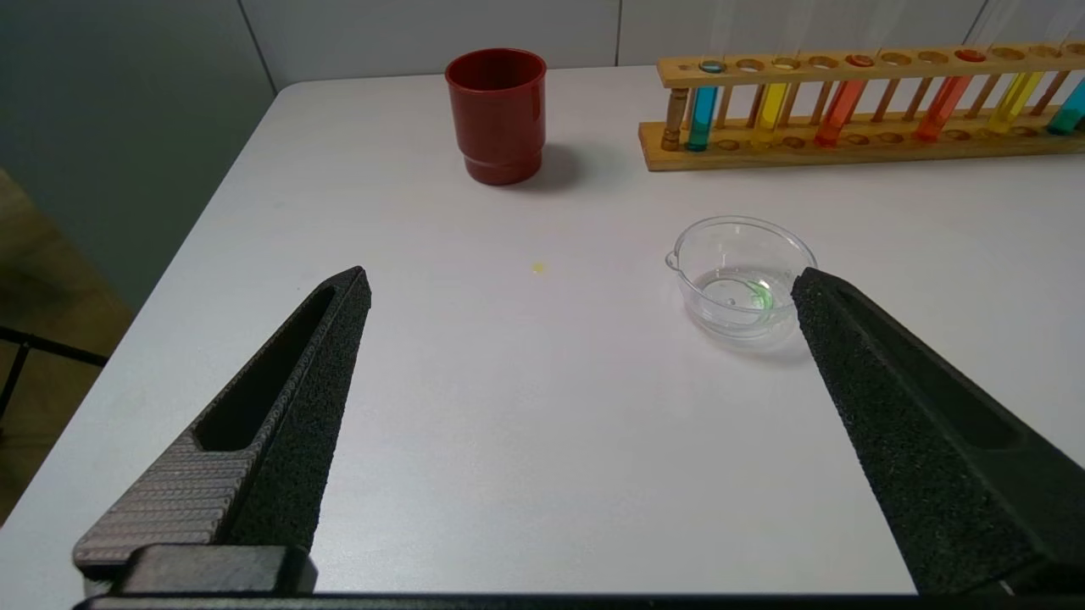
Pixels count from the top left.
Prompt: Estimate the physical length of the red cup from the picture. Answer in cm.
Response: The estimated length of the red cup is 11.5 cm.

